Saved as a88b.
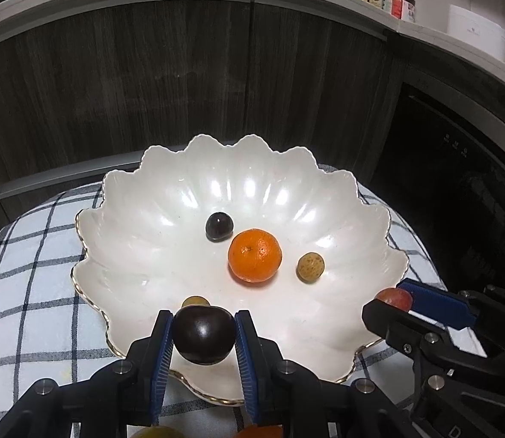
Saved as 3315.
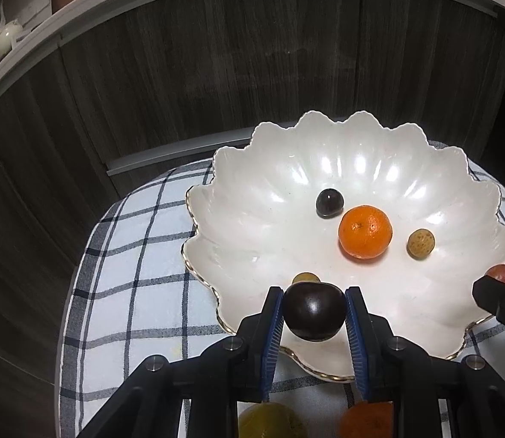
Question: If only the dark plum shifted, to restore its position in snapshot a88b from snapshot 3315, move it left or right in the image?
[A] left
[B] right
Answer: A

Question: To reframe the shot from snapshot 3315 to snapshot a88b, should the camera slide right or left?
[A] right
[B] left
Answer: A

